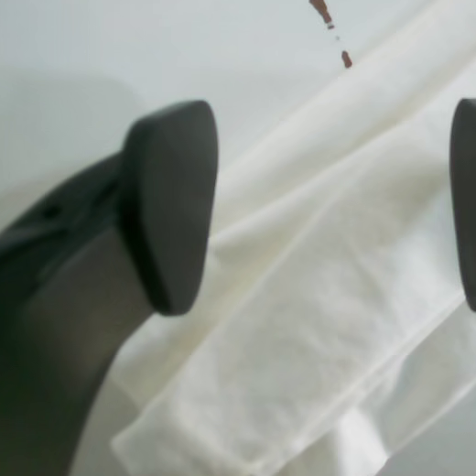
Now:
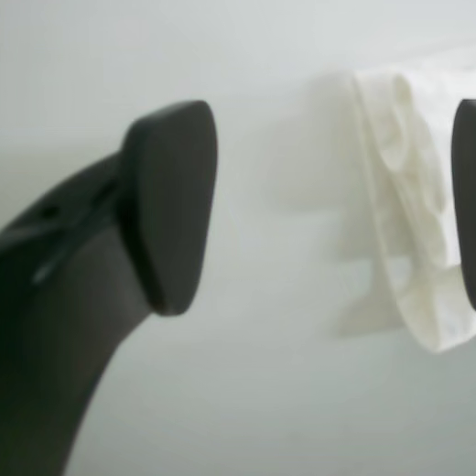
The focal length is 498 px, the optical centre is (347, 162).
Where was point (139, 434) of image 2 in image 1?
out of view
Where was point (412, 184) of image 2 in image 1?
hidden
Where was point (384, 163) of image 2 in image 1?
hidden
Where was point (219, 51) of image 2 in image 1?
out of view
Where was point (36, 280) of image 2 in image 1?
on the gripper
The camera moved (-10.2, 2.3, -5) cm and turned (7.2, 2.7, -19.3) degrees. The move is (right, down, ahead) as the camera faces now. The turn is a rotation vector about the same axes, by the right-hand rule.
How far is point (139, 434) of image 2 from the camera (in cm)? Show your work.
In image 1: out of view, so can't triangulate
Depth by eye ≈ 22.5 cm
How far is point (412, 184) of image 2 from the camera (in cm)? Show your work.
In image 1: hidden, so can't triangulate
Depth by eye ≈ 21.1 cm
